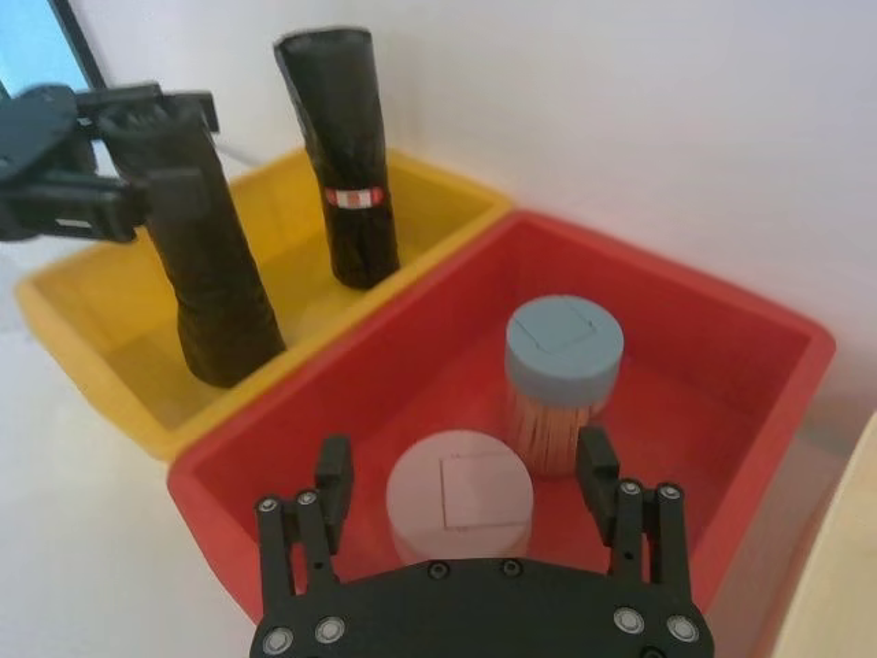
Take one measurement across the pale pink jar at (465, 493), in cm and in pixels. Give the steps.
Actual span ≈ 4.8 cm
Opposite edges: (386, 499), (532, 489)
Span in the image = sqrt((532 - 386)^2 + (499 - 489)^2) = 146 px
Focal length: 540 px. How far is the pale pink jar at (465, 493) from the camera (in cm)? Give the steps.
Depth = focal length * actual span / span in the image = 540 * 4.8 / 146 = 17.8 cm
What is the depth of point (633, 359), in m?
0.308
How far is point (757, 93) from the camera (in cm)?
22.2
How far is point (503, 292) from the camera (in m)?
0.328
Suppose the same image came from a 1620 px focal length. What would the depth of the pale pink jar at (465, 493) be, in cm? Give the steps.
Depth = focal length * actual span / span in the image = 1620 * 4.8 / 146 = 53.3 cm
